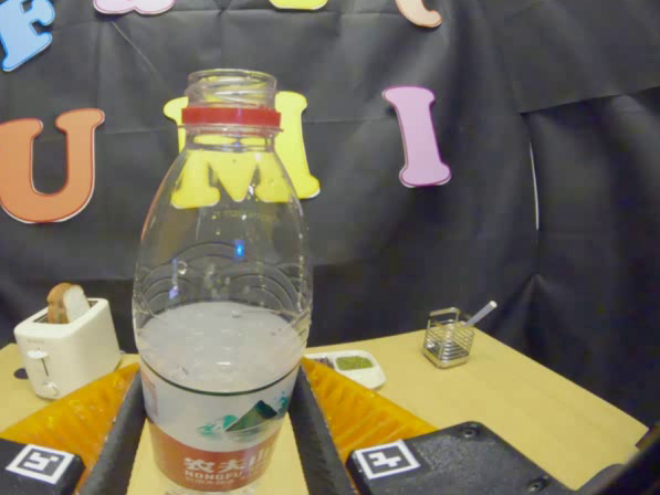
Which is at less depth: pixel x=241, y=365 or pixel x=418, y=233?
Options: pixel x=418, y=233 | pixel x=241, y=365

pixel x=241, y=365

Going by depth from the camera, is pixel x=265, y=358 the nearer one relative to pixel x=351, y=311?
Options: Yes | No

Yes

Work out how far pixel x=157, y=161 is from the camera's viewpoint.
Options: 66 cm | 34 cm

66 cm

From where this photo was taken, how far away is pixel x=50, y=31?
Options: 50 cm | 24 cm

50 cm

